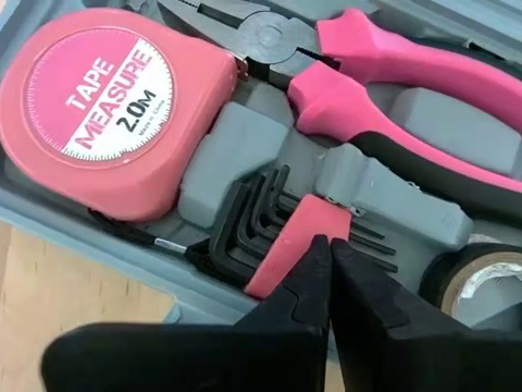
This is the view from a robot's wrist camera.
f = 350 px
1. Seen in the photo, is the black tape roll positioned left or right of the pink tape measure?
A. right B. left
A
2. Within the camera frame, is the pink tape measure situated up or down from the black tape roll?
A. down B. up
B
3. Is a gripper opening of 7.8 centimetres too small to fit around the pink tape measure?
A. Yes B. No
B
